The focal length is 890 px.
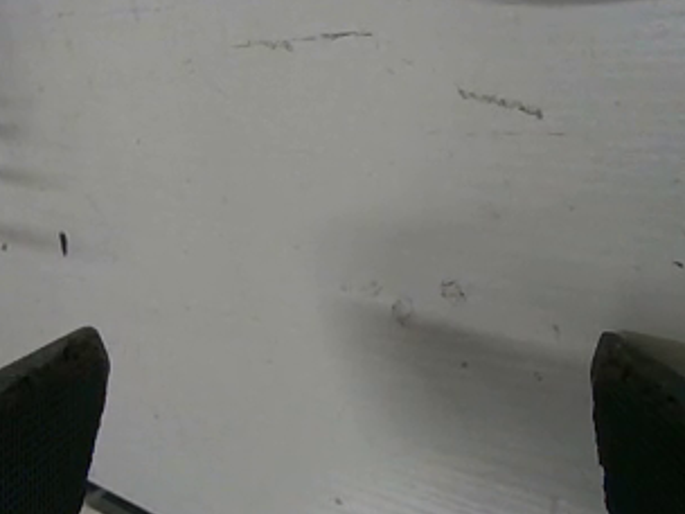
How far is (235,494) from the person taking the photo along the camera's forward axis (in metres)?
0.259

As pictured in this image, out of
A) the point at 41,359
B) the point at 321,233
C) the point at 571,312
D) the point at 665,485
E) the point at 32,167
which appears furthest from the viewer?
the point at 32,167

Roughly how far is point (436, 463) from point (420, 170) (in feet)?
0.221

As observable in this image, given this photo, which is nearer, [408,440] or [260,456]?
[408,440]

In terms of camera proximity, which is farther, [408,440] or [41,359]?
[408,440]

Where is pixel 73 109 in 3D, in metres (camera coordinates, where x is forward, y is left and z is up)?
(0.236, 0.071, 0.039)

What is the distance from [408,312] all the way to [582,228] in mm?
47

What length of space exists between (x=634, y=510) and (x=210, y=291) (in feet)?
0.429

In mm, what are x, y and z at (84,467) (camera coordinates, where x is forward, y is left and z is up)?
(142, 41, -34)

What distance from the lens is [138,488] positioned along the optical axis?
0.306 meters

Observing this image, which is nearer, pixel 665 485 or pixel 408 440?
pixel 665 485

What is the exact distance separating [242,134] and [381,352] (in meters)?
0.056

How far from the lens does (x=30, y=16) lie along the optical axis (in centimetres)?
23.3

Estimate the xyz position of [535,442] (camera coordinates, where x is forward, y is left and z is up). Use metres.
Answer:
(0.168, -0.037, -0.036)

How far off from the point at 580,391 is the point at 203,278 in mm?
105

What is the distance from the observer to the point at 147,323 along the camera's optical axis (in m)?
0.255

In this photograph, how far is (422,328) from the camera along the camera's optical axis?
0.177 metres

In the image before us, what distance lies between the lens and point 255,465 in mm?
245

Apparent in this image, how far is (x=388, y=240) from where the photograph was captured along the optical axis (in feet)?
0.570

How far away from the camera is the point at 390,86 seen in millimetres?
158

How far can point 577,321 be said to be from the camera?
14.9cm

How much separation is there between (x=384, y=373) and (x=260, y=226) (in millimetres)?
43

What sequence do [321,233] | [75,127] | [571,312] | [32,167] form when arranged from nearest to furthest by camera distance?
1. [571,312]
2. [321,233]
3. [75,127]
4. [32,167]
